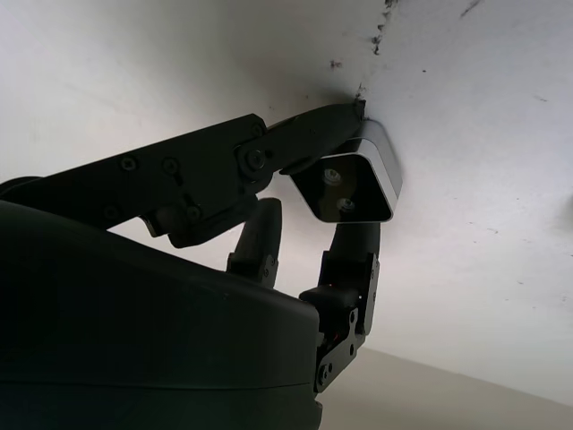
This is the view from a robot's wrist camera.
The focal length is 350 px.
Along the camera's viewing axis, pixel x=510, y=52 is 11.2 centimetres out.
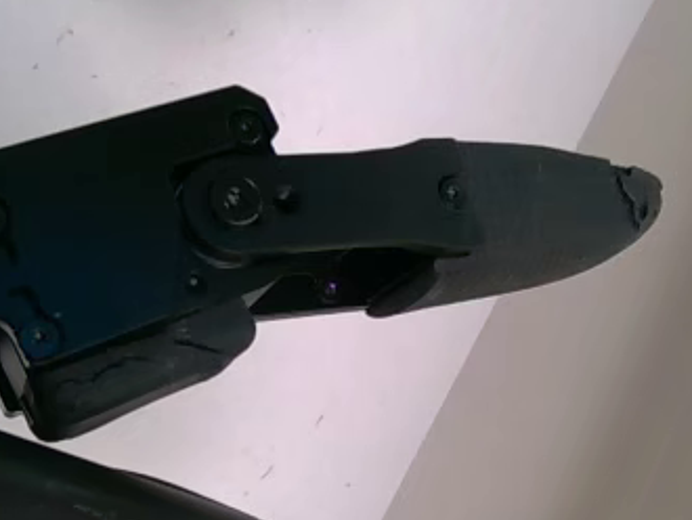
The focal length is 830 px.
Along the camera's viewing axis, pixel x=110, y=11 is 27.3 centimetres out.
